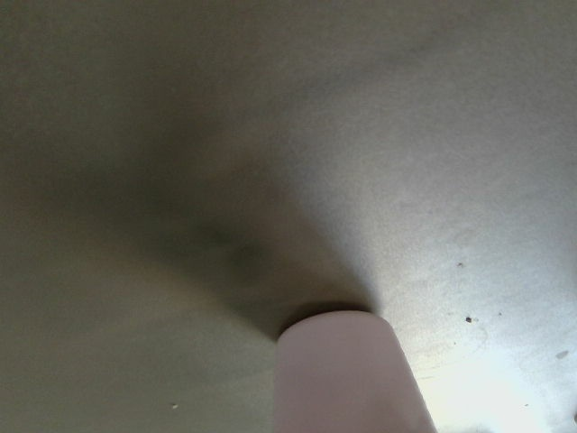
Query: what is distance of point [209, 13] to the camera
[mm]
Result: 89
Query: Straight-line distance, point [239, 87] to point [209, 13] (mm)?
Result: 19
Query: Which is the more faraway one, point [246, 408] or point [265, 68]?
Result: point [246, 408]
